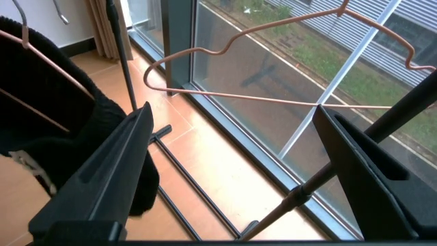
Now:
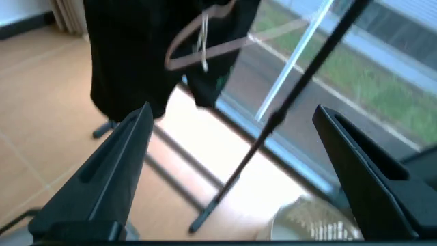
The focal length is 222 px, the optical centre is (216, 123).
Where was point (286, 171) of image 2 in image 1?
[314, 225]
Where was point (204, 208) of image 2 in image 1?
out of view
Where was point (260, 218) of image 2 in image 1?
out of view
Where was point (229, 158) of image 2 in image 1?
[249, 202]
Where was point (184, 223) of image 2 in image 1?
out of view
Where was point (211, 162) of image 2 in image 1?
[229, 203]
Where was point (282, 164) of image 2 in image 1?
[309, 216]
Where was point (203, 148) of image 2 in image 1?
[221, 187]
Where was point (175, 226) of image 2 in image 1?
out of view
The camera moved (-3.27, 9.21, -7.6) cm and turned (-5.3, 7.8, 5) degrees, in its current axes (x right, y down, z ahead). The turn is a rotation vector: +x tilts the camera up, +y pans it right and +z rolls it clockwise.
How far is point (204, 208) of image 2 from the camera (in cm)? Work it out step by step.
Same point in image 1: out of view, so can't triangulate
Estimated depth ~ 121.0 cm
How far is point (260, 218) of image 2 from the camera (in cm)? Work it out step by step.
Same point in image 1: out of view, so can't triangulate
Estimated depth ~ 120.1 cm
